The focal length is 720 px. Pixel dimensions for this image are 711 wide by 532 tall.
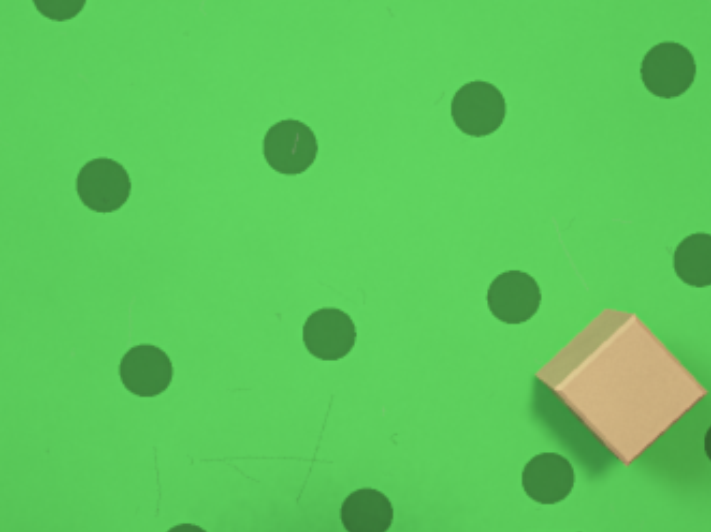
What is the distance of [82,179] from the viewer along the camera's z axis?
233 mm

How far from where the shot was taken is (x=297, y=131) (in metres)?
0.229

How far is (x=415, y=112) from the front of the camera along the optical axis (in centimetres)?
22.6

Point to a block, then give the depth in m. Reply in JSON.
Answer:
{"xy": [621, 382], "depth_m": 0.192}

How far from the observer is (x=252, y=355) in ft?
0.752

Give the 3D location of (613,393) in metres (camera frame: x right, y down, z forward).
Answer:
(0.071, 0.036, 0.192)

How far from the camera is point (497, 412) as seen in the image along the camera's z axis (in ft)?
0.736

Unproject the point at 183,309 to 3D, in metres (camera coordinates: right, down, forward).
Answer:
(-0.054, 0.015, 0.231)

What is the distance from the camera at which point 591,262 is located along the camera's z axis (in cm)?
22.3

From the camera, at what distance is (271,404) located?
0.751ft

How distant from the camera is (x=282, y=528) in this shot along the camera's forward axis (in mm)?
228
